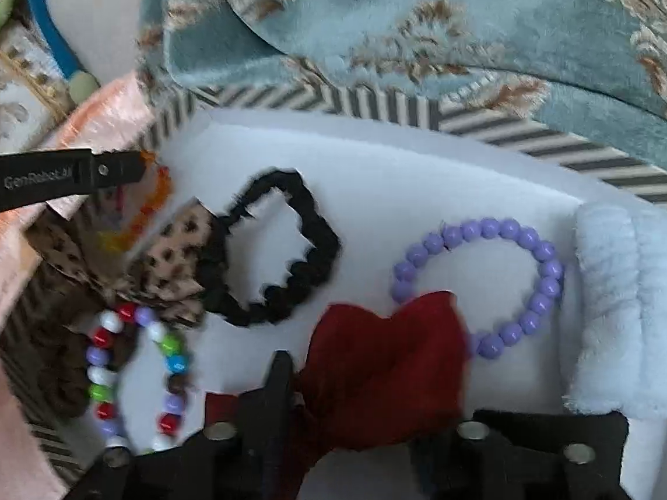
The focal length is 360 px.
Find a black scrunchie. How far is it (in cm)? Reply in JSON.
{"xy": [308, 272], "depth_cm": 15.1}
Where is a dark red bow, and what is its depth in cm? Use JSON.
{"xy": [376, 380], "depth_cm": 10.1}
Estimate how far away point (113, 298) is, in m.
0.15
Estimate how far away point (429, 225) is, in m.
0.16
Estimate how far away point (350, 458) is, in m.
0.12
